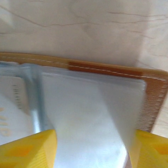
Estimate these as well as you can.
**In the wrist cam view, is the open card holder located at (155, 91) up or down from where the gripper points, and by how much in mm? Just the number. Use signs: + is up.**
35

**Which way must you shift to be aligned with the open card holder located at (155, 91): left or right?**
right

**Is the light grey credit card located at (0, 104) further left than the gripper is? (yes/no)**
yes

